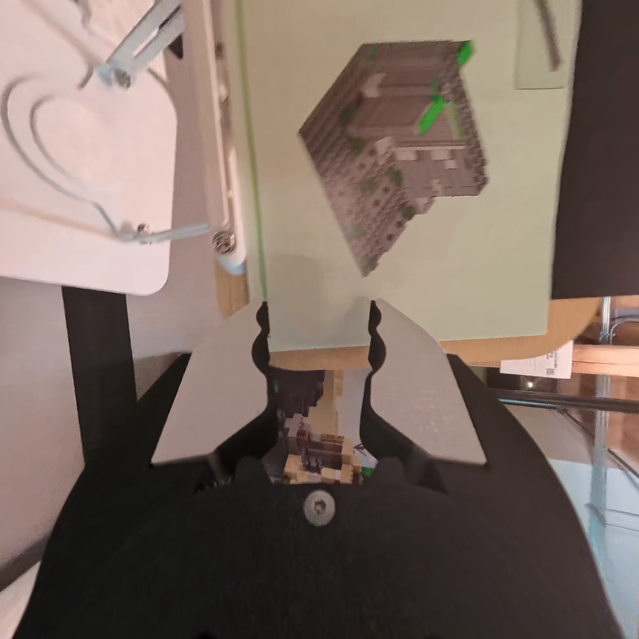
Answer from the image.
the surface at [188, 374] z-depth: 84 millimetres
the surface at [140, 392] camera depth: 269 millimetres
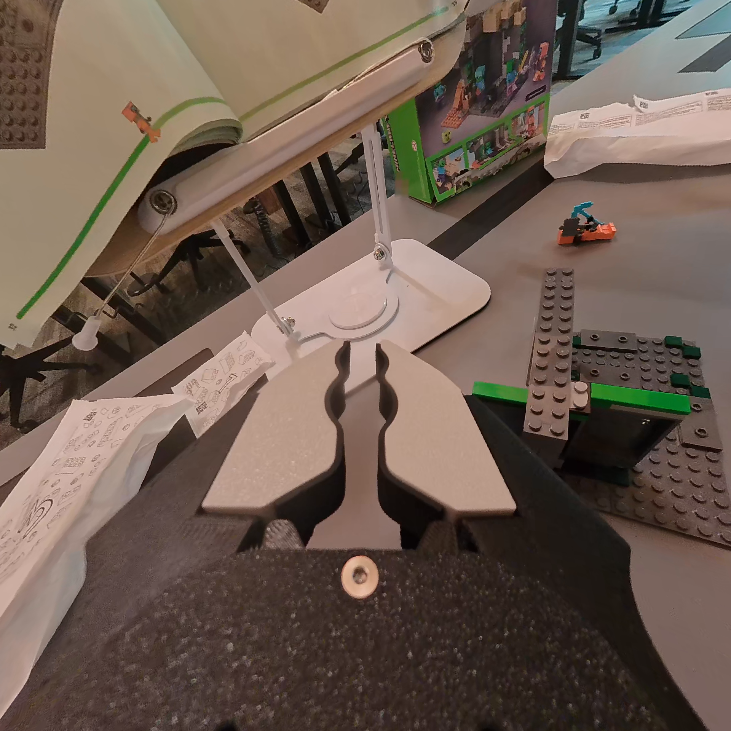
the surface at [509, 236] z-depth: 334 millimetres
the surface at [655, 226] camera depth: 282 millimetres
